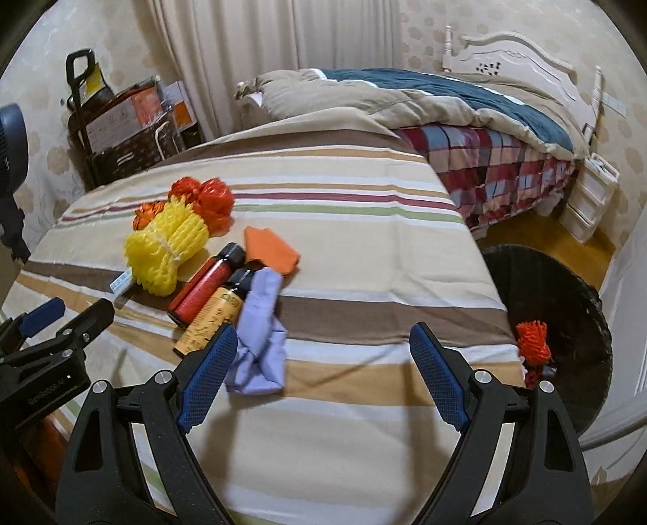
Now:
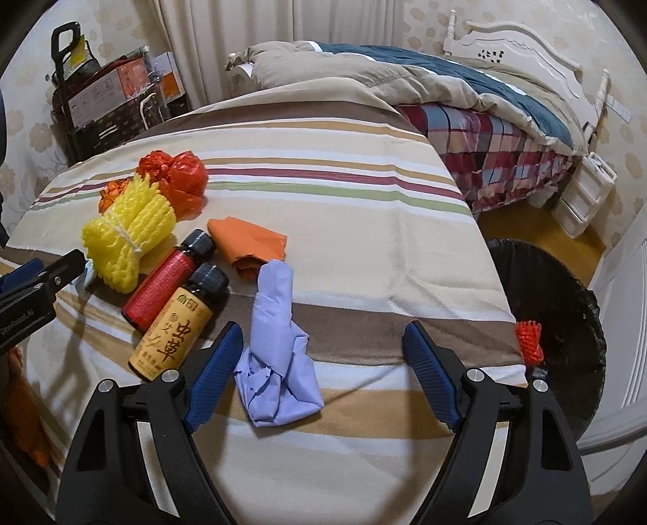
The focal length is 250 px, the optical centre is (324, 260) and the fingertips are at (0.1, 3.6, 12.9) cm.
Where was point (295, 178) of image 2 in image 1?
[308, 200]
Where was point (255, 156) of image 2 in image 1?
[272, 181]
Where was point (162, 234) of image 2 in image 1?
[197, 247]
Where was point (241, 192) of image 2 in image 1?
[262, 213]
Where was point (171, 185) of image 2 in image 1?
[203, 207]
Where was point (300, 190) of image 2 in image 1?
[312, 210]
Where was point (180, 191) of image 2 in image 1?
[210, 212]
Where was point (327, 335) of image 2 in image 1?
[338, 322]
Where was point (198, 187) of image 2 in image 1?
[226, 208]
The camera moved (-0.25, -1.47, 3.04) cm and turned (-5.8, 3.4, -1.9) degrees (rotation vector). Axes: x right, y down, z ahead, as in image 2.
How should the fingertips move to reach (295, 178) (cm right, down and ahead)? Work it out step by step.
Same point in image 1: (308, 200)
Lens distortion: small
Corrected for the turn = (308, 200) rotated by (5.8, -3.4, 1.9) degrees = (295, 171)
Parallax in y = 171 − 178 = -7 px, too small to triangulate
Depth ≈ 19.8 cm
Right of the camera ≈ -2.3 cm
Down from the camera ≈ -6.8 cm
From the fingertips = (right, down, depth) − fingertips = (-2.3, -6.8, 19.8) − (0.1, 3.6, 12.9) = (-2.4, -10.4, 6.9) cm
Is that point where the fingertips would close? no
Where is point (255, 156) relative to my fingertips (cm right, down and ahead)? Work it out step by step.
Same point in image 1: (272, 181)
Lens distortion: small
Corrected for the turn = (272, 181) rotated by (5.8, -3.4, 1.9) degrees = (257, 149)
Parallax in y = 149 − 156 = -7 px, too small to triangulate
Depth ≈ 22.5 cm
Right of the camera ≈ -6.8 cm
Down from the camera ≈ -10.3 cm
From the fingertips = (right, down, depth) − fingertips = (-6.8, -10.3, 22.5) − (0.1, 3.6, 12.9) = (-6.9, -13.9, 9.6) cm
Is that point where the fingertips would close? no
